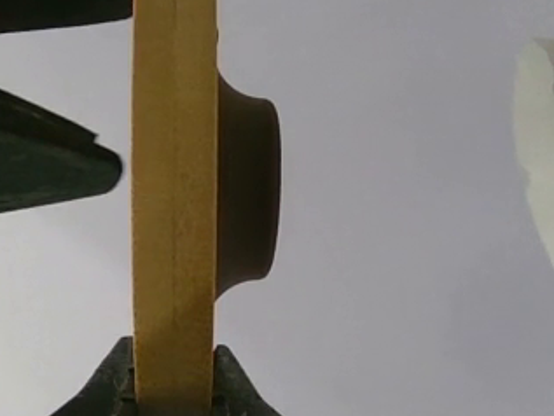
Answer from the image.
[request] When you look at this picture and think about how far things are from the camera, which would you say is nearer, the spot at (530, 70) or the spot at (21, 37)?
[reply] the spot at (530, 70)
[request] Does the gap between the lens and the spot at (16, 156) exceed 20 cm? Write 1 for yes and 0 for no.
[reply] 0
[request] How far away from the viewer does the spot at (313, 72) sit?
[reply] approximately 67.7 cm
